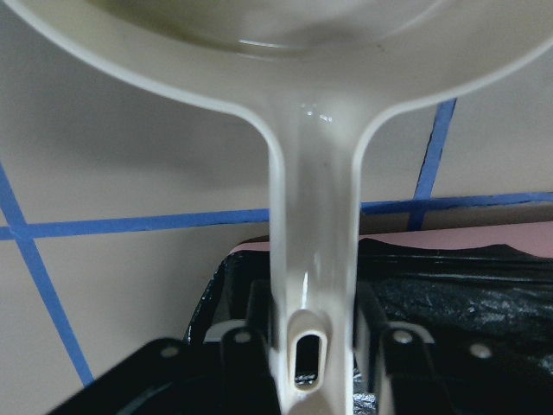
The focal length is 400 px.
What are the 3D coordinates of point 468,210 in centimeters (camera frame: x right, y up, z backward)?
(11.9, -0.2, -25.2)

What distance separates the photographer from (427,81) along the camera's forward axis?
13.0 cm

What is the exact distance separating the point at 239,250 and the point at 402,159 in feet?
0.350

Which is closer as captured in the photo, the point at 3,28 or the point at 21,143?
the point at 3,28

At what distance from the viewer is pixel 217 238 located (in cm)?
23.6

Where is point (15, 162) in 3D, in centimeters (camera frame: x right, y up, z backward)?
(-13.0, 2.2, -19.6)

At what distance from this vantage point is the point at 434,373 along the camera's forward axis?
87mm

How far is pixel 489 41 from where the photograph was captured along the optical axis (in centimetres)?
12.9

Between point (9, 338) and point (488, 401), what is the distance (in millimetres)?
274

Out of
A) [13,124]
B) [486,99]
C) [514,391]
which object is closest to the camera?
[514,391]

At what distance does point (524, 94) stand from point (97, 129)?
8.83 inches

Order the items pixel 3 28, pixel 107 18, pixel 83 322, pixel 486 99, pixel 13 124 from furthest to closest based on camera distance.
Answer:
1. pixel 83 322
2. pixel 486 99
3. pixel 13 124
4. pixel 3 28
5. pixel 107 18

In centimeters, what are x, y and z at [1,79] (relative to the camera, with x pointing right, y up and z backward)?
(-12.4, 5.6, -17.7)

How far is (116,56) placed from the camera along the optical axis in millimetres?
113

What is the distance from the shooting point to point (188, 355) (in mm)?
96

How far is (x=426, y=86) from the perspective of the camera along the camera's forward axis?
12.8 centimetres

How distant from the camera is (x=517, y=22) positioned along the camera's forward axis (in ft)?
0.415

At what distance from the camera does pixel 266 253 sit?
0.220 m

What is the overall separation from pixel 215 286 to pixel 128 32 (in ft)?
0.447

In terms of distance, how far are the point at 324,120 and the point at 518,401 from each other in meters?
0.097

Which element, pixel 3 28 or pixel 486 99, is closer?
pixel 3 28

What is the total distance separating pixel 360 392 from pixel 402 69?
12.0 centimetres

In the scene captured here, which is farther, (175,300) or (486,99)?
(175,300)
